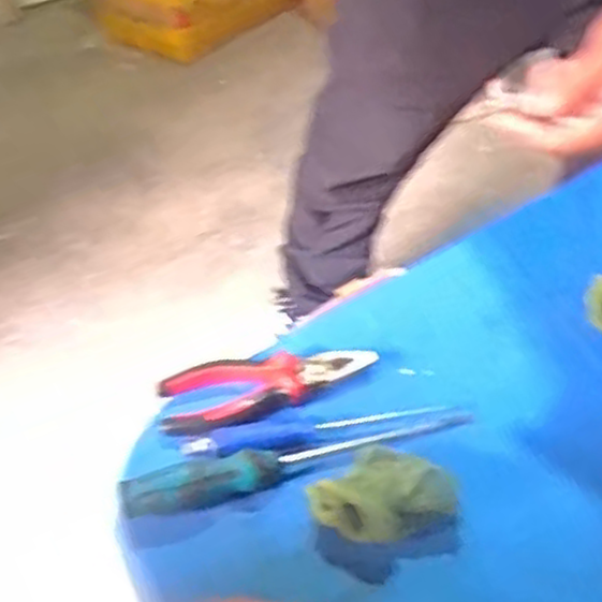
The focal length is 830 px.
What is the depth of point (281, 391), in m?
0.62
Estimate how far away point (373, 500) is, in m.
0.53
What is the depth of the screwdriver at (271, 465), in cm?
57.6
